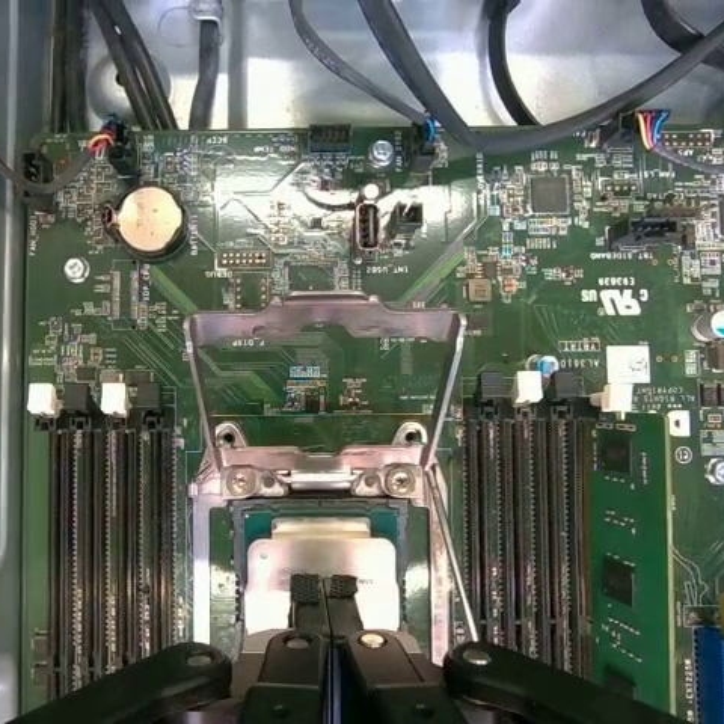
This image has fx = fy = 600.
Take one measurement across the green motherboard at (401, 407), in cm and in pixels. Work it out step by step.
Actual size ≈ 14.6 cm
Opposite edges: (398, 617), (407, 128)
Apparent size = sqrt((407 - 398)^2 + (617 - 128)^2) = 489 px
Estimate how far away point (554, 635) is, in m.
0.17
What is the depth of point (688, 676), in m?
0.18
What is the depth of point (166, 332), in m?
0.18
